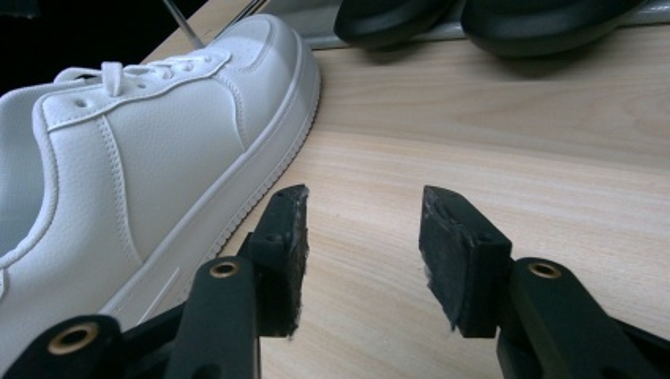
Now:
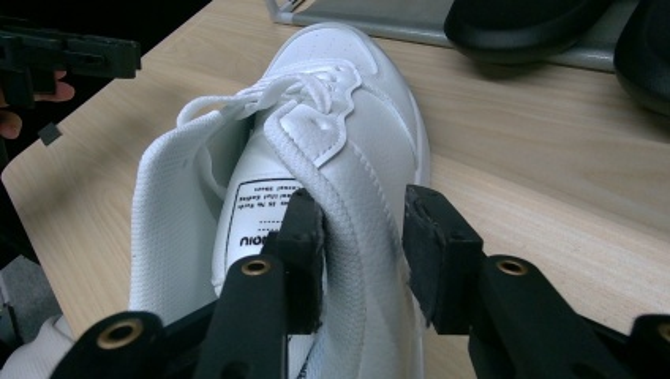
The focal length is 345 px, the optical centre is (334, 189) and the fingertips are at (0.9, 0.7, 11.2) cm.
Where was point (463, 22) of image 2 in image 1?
[344, 17]
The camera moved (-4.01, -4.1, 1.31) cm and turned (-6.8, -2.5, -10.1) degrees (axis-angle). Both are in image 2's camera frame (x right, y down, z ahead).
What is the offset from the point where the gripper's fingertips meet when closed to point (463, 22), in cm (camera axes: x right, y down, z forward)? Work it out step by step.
Match in image 1: (344, 17)
Lens distortion: small
Corrected for the turn = (344, 17) rotated by (6.8, 2.5, 10.1) degrees = (396, -32)
Shift in x = 396 − 463 = -67 px
Pixels from centre = 396 − 334 = 62 px
Depth = (focal length × move right − pixels from centre × move ahead) / shift = (345 × (-4.01) − 62 × 1.31) / (-67) = (-1383.45 − 81.22) / (-67) = -1464.67 / (-67) = 21.9 cm
Right of the camera ≈ 8.3 cm
Down from the camera ≈ -10.6 cm
Offset = (right, down, depth) − fingertips = (8.3, -10.6, 21.9) − (0.9, 0.7, 11.2) = (7.4, -11.3, 10.7) cm
Would the fingertips close on that exact spot? no
